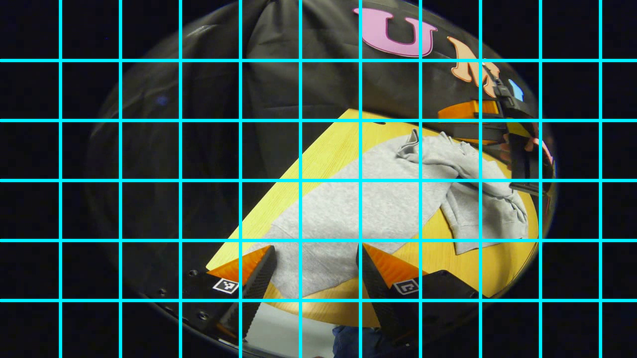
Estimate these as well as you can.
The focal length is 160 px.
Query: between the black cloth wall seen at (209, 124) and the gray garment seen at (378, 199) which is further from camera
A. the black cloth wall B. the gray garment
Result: A
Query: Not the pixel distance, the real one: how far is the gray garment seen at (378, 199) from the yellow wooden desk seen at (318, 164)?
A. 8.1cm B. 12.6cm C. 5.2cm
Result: B
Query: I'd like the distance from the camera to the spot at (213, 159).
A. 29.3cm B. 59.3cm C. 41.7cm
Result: C
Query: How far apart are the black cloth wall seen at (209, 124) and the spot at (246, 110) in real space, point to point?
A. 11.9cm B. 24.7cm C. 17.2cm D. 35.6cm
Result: C
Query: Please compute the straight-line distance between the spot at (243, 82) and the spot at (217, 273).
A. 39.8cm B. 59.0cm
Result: B
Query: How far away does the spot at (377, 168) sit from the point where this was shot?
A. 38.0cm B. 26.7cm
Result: B
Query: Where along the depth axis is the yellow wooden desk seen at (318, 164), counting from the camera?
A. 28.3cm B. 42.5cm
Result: A
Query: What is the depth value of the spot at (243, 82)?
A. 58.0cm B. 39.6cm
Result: B
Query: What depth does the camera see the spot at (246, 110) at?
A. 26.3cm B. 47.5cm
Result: B
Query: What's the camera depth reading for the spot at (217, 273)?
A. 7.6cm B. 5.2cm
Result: A
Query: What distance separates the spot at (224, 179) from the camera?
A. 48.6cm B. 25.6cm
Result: A
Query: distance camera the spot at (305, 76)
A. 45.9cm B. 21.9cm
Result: A
